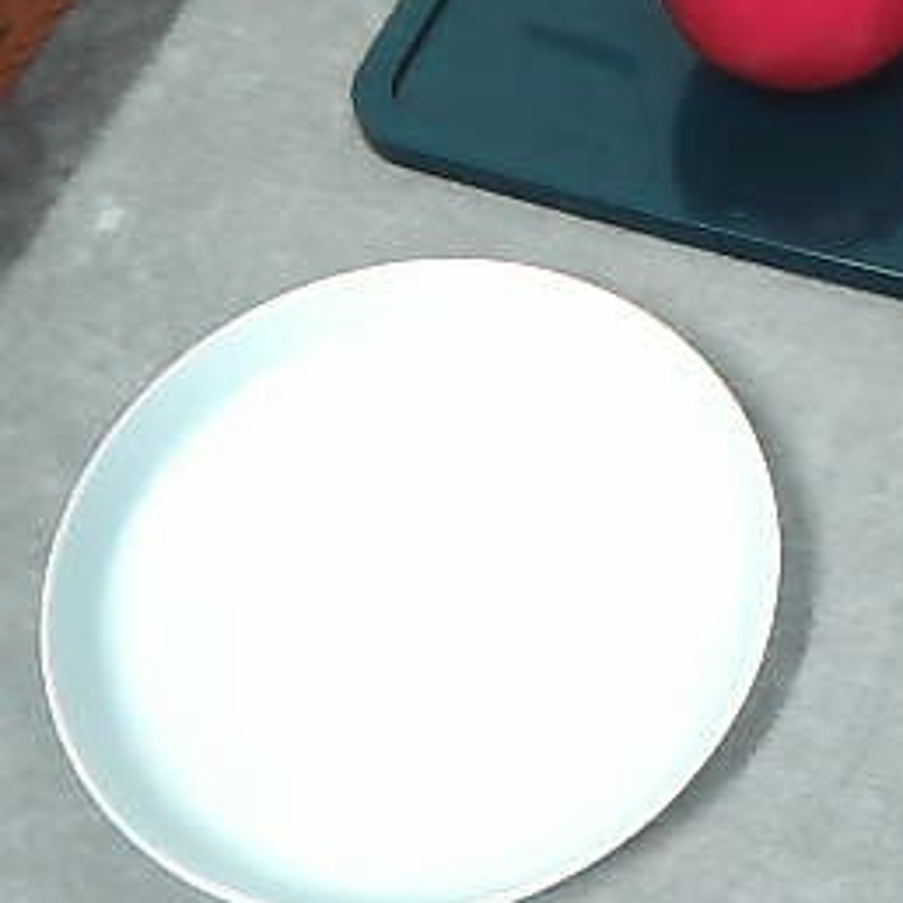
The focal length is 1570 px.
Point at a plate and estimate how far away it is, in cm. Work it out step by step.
Location: (407, 614)
Edge pixels: (75, 761), (748, 425)
Size in pixels = sqrt((748 - 75)^2 + (761 - 425)^2) = 752 px
True size: about 18.6 cm
Distance from the camera = focal length * true size / size in pixels = 1570 * 18.6 / 752 = 38.8 cm
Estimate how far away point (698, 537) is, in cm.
39.4
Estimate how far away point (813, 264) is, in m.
0.426
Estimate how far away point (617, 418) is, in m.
0.413
